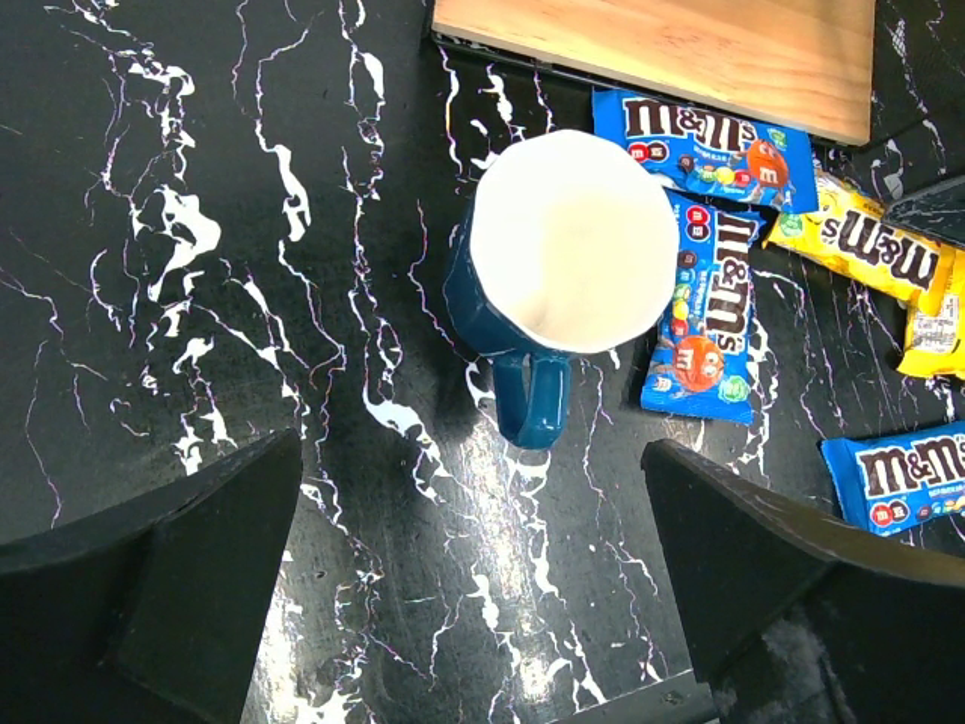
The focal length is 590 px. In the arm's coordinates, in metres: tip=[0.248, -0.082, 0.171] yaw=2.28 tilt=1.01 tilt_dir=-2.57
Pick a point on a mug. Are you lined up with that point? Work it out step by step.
Mug: pixel (561, 270)
Where the gripper would land if lowered straight down: (411, 444)
Offset right in the picture: about 0.043 m
Offset up in the picture: about 0.066 m
Picture right, in the arm's axes = (cos(yaw), sin(yaw)) = (cos(2.28), sin(2.28)) = (-0.651, 0.759)
Picture up, in the arm's axes = (-sin(yaw), cos(yaw)) = (-0.759, -0.651)
Move = offset right * picture right + offset up * picture up = 0.043 * (-0.651, 0.759) + 0.066 * (-0.759, -0.651) = (-0.078, -0.010) m
Target = tip + move = (0.248, -0.082) + (-0.078, -0.010) = (0.170, -0.092) m
Distance to move = sqrt((-0.078)^2 + (-0.010)^2) = 0.079 m
Lined up (within 0.02 m)? 0.079 >= 0.02, so no
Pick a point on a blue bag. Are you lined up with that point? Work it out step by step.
Blue bag: pixel (715, 154)
Where the gripper would land if lowered straight down: (411, 444)
Offset right in the picture: about 0.167 m
Offset up in the picture: about 0.169 m
Picture right, in the arm's axes = (cos(yaw), sin(yaw)) = (cos(2.28), sin(2.28)) = (-0.651, 0.759)
Picture up, in the arm's axes = (-sin(yaw), cos(yaw)) = (-0.759, -0.651)
Move = offset right * picture right + offset up * picture up = 0.167 * (-0.651, 0.759) + 0.169 * (-0.759, -0.651) = (-0.237, 0.017) m
Target = tip + move = (0.248, -0.082) + (-0.237, 0.017) = (0.011, -0.065) m
Distance to move = sqrt((-0.237)^2 + 0.017^2) = 0.238 m
Lined up (within 0.02 m)? 0.238 >= 0.02, so no
